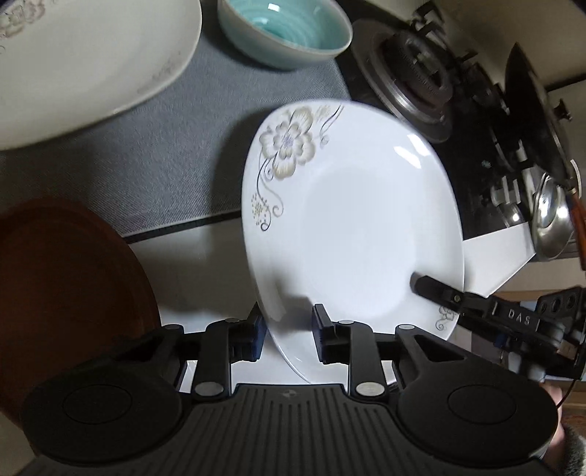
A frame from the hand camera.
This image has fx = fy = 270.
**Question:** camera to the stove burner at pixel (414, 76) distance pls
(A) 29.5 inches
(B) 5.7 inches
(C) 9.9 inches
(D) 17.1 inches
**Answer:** C

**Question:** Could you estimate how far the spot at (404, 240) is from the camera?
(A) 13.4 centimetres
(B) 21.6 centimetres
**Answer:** B

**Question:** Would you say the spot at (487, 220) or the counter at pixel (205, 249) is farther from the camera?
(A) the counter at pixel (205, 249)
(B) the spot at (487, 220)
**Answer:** B

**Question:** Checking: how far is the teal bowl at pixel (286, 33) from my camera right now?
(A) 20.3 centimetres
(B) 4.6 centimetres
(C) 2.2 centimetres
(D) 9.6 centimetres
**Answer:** A

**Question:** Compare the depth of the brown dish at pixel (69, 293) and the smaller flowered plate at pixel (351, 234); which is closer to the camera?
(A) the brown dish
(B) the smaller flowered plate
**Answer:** A

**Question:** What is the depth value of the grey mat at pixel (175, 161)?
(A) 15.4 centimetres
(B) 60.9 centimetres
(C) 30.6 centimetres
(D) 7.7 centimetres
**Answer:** A

